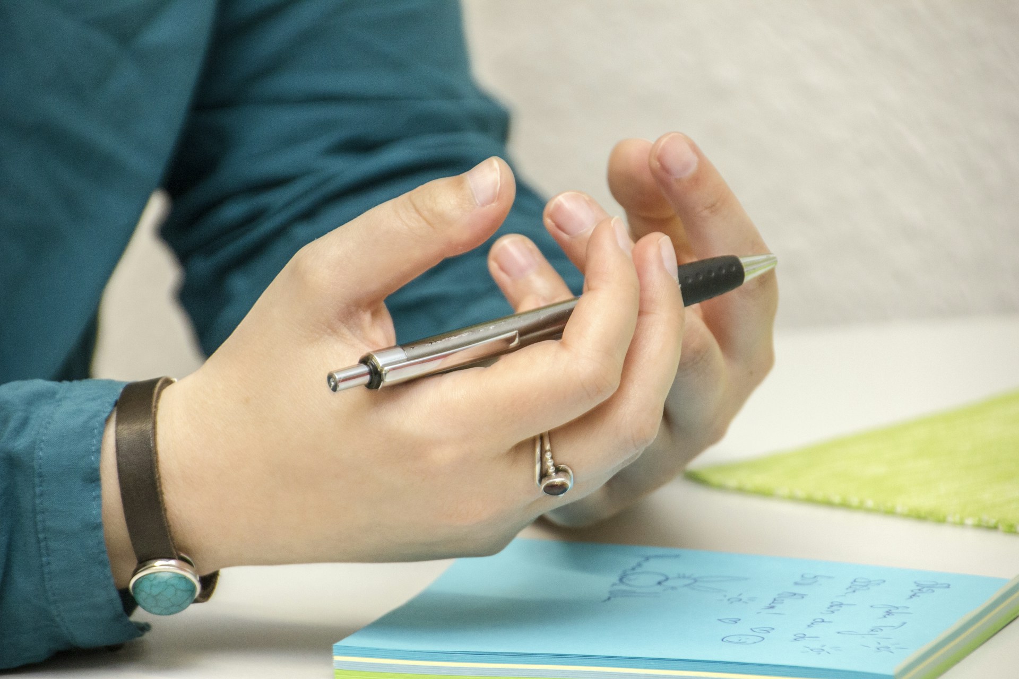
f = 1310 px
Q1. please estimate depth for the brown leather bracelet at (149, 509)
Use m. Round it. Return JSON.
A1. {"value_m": 0.39}

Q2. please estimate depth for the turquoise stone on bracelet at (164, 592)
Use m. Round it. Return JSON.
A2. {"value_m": 0.39}

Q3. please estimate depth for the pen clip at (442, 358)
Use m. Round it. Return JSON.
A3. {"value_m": 0.38}

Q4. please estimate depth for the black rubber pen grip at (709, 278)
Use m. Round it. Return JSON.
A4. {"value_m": 0.43}

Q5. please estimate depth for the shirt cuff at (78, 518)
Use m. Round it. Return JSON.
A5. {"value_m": 0.39}

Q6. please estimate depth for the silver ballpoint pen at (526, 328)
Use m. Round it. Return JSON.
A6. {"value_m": 0.39}

